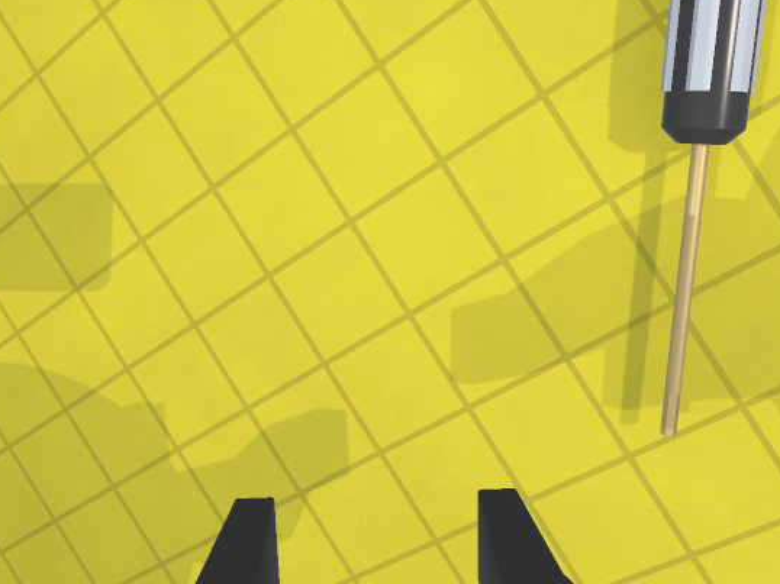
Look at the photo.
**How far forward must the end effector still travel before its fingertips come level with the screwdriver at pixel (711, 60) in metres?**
Around 0.025 m.

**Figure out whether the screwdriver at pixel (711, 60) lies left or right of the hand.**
Right.

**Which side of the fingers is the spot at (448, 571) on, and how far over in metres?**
Right 0.020 m.

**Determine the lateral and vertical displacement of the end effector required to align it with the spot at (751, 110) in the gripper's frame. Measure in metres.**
Right 0.078 m, up 0.071 m.

